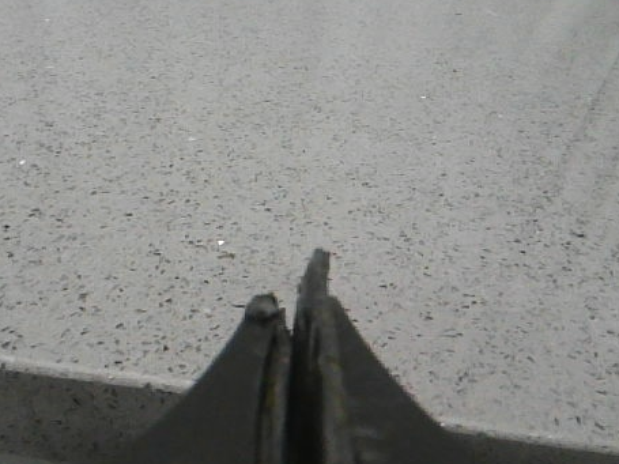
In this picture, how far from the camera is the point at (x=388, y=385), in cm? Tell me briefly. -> From the lens, the point at (x=388, y=385) is about 8.8 centimetres away.
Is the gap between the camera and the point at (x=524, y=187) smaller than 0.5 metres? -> Yes
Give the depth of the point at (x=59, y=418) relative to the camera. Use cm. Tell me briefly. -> The camera is separated from the point at (x=59, y=418) by 19.5 centimetres.
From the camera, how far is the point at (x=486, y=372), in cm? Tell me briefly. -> Relative to the camera, the point at (x=486, y=372) sits at a depth of 20.6 centimetres.
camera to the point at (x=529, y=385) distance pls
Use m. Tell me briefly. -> The estimated depth of the point at (x=529, y=385) from the camera is 0.203 metres.
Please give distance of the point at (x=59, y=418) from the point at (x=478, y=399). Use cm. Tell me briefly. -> A string stretched from the point at (x=59, y=418) to the point at (x=478, y=399) would measure 12.0 centimetres.
